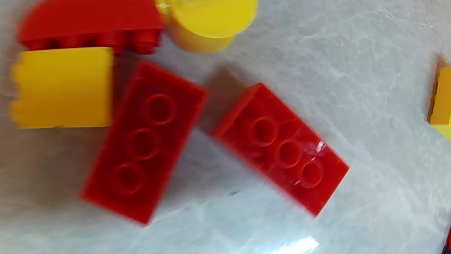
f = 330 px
Operator: width of the red lego located at column 261, row 128?
A. 4.7 cm B. 3.1 cm
Robot: B
Operator: Estimate the camera's range to the red lego located at column 261, row 128.
A. 27.6 cm B. 14.4 cm
Robot: B
Operator: Depth reading at the red oblong plastic brick located at column 118, row 19?
A. 22.3 cm B. 12.1 cm
Robot: B
Operator: Distance of the red lego located at column 261, row 128 relative to the red oblong plastic brick located at column 118, row 19?
A. 3.8 cm B. 33.1 cm C. 16.1 cm D. 7.8 cm
Robot: D
